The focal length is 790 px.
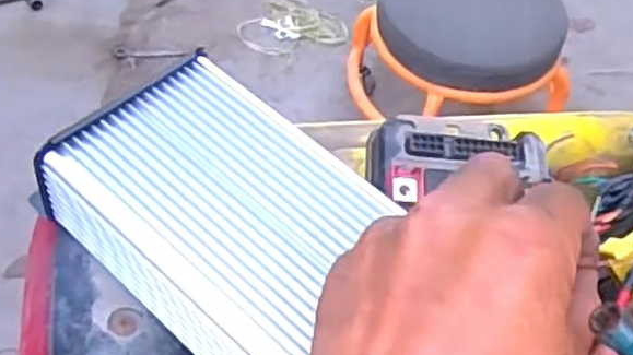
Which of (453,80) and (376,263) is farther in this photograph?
(453,80)

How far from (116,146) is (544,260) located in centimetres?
19.6

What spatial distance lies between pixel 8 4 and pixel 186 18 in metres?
0.296

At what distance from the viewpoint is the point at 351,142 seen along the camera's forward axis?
448 mm

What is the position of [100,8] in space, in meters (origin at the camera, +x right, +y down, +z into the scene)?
(-0.370, -0.290, 1.340)

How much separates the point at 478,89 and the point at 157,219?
779 mm

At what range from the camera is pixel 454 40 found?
1.064 m

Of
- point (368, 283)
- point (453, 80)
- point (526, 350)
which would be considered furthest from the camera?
point (453, 80)

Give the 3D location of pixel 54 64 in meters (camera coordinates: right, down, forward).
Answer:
(-0.416, -0.179, 1.245)

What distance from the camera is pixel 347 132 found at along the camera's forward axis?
456 mm

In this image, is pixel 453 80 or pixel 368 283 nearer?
pixel 368 283

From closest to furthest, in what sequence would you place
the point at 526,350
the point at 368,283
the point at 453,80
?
1. the point at 526,350
2. the point at 368,283
3. the point at 453,80

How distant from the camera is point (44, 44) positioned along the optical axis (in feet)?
4.170

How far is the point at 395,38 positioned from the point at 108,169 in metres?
0.786

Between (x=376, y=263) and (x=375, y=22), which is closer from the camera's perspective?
(x=376, y=263)

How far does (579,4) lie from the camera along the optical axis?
1490 mm

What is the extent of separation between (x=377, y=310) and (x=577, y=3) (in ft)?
4.572

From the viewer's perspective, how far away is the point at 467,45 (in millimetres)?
1059

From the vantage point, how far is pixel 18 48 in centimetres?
126.0

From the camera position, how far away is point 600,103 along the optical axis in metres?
1.304

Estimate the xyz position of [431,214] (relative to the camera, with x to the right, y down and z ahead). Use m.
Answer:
(0.034, 0.011, 0.237)

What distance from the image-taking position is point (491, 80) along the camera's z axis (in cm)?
105.1

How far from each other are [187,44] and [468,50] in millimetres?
517
